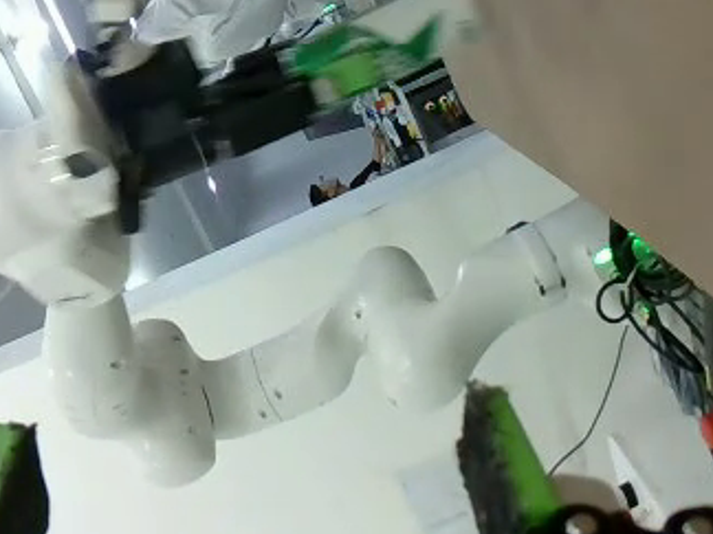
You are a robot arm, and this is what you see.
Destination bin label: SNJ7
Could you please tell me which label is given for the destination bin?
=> The destination bin label is SNJ7.
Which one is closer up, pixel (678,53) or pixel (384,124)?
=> pixel (678,53)
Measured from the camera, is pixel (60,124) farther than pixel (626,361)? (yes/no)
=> no
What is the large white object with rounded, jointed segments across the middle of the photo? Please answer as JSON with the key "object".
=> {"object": "robot arm"}
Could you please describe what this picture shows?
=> A white jointed robot arm extends across a pale surface, with green-and-black gripper fingers at the bottom edge, dark cables on the right, and a person visible in the background.
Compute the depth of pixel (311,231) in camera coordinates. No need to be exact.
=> roughly 2.0 m
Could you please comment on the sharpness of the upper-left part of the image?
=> Blurry, with motion blur.
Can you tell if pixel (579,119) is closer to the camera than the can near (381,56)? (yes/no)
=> no
